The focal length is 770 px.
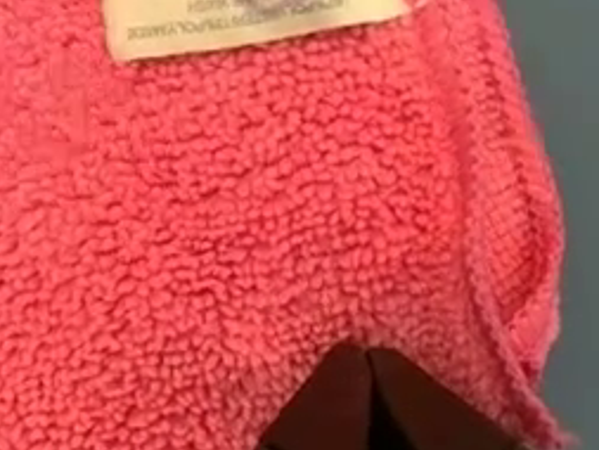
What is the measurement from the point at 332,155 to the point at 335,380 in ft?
0.14

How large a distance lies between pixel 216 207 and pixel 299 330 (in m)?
0.02

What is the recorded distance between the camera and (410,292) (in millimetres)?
121

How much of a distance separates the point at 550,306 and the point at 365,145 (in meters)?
0.04

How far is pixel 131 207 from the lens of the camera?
4.81 inches

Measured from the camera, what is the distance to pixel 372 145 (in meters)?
0.12

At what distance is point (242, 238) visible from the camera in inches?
4.80

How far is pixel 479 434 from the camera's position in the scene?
7.7cm

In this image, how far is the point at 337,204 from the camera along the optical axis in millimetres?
123

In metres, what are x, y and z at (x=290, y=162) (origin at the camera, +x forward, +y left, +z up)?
(0.124, 0.002, 0.010)

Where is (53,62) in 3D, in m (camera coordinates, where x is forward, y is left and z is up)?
(0.126, 0.040, 0.027)

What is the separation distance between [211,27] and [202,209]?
0.03 meters

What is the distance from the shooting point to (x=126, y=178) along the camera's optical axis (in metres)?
0.12

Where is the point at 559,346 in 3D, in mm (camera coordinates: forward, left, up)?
(134, -45, -21)

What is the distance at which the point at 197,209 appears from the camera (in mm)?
122

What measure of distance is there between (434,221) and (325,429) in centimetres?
5.4

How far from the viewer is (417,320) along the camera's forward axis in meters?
0.12

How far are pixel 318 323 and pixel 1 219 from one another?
0.174 ft

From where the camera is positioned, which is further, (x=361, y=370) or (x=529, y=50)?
(x=529, y=50)
